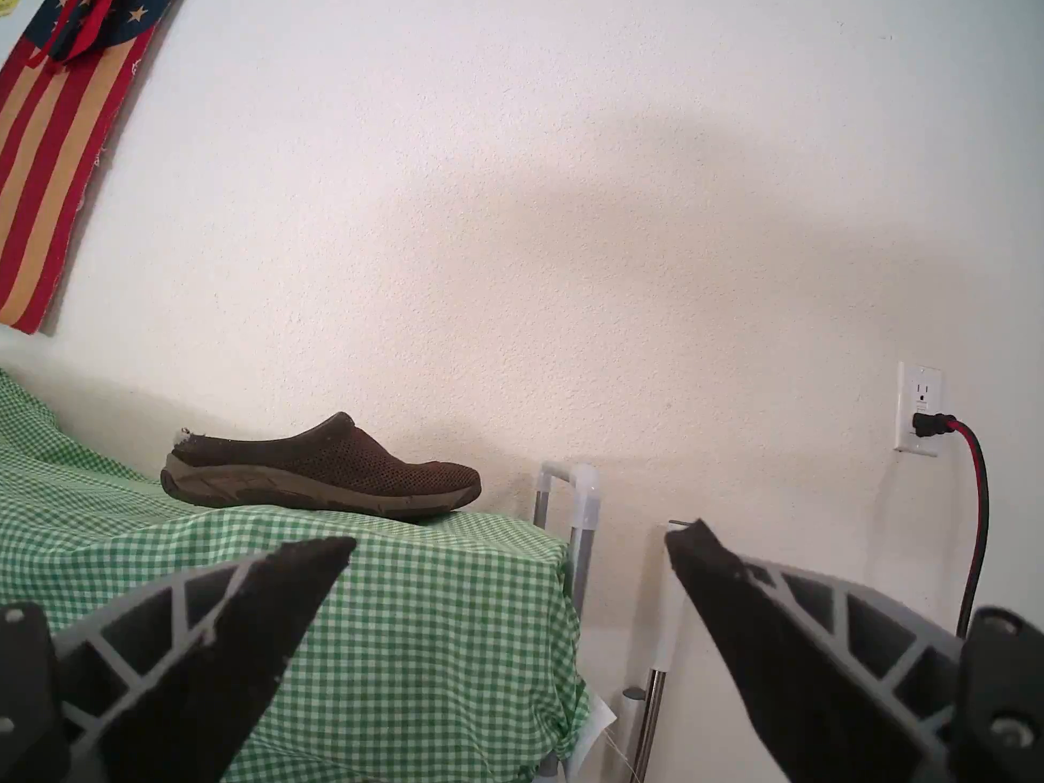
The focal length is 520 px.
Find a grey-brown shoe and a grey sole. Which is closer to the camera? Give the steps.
Grey-brown shoe: pixel (330, 468), depth ≈ 40.0 cm
Grey sole: pixel (211, 486), depth ≈ 36.3 cm
Comparison: 36.3 < 40.0
Closer: grey sole
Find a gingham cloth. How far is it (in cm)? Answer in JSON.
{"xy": [430, 678], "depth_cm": 25.2}
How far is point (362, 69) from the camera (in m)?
0.66
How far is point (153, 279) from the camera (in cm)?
62.0
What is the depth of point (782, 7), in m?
0.67
